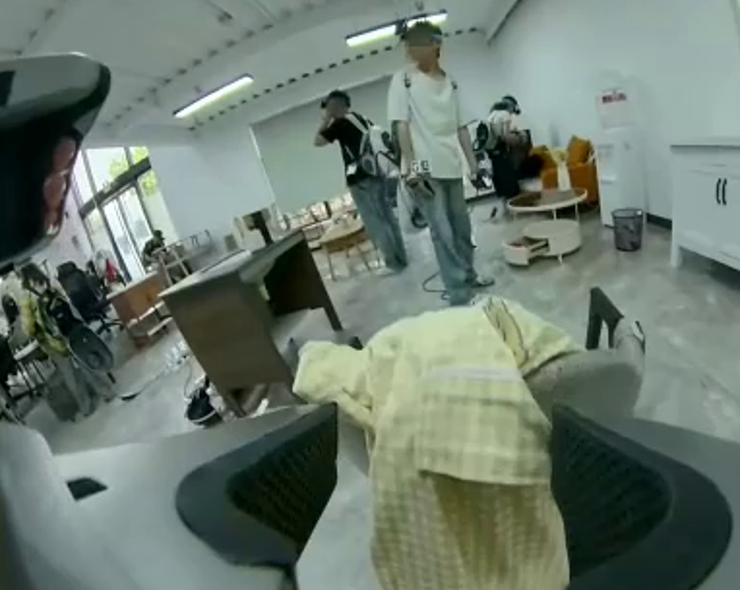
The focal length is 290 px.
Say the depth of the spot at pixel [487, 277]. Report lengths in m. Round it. About 1.9 meters.
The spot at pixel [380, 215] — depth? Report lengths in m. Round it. About 2.5 meters.
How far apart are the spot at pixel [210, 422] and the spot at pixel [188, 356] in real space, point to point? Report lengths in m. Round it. About 1.4 meters.
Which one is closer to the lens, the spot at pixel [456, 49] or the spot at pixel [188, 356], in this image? The spot at pixel [188, 356].
